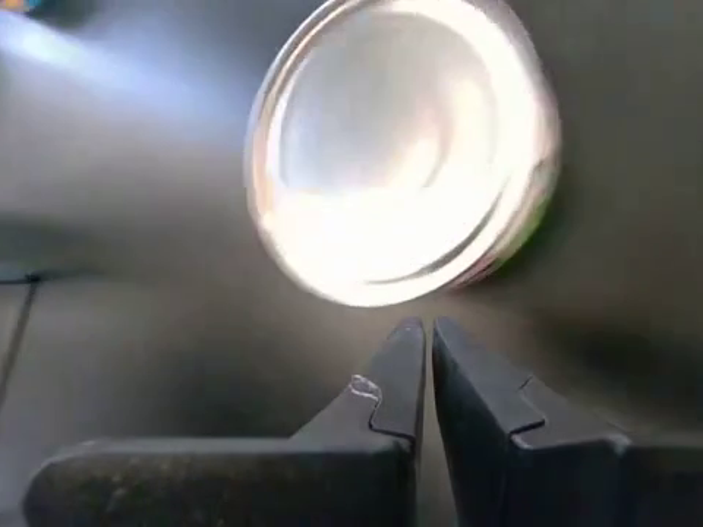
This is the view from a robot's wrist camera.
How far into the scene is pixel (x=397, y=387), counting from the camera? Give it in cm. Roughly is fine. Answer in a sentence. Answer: The z-distance from the camera to pixel (x=397, y=387) is 7 centimeters.
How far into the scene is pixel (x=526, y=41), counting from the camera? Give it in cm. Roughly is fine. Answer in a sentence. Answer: The z-distance from the camera to pixel (x=526, y=41) is 14 centimeters.
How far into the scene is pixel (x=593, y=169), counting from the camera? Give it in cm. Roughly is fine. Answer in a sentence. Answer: The z-distance from the camera to pixel (x=593, y=169) is 13 centimeters.
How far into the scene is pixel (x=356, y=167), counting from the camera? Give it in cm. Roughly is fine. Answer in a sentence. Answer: The z-distance from the camera to pixel (x=356, y=167) is 13 centimeters.
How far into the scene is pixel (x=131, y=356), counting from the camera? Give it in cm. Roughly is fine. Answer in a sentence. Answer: The z-distance from the camera to pixel (x=131, y=356) is 25 centimeters.
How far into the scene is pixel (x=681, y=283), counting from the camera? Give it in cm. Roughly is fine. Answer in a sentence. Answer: The z-distance from the camera to pixel (x=681, y=283) is 12 centimeters.
